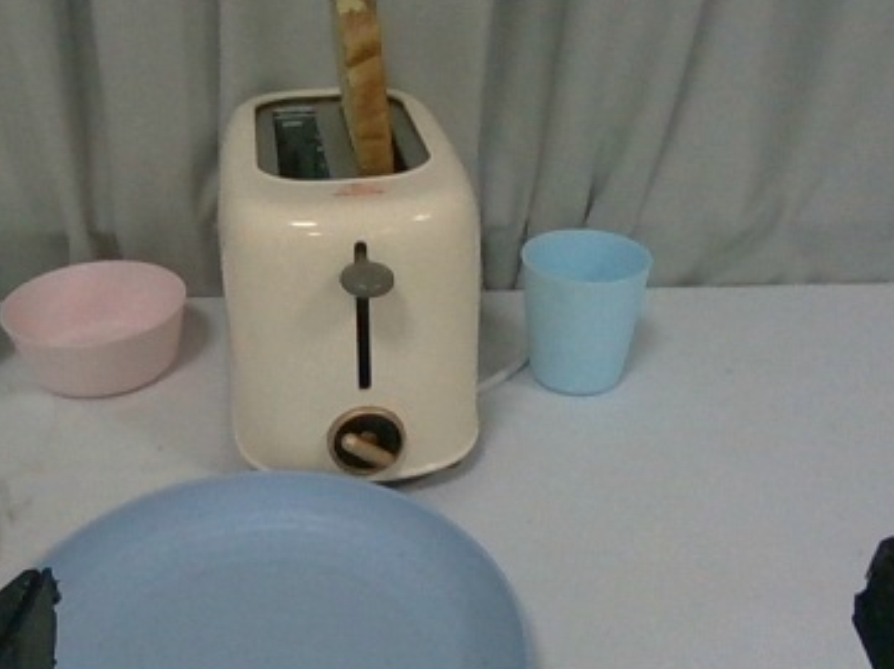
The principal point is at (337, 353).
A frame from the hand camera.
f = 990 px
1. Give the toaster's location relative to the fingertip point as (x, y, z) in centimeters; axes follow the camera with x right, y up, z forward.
-0.2, 5.9, 34.4
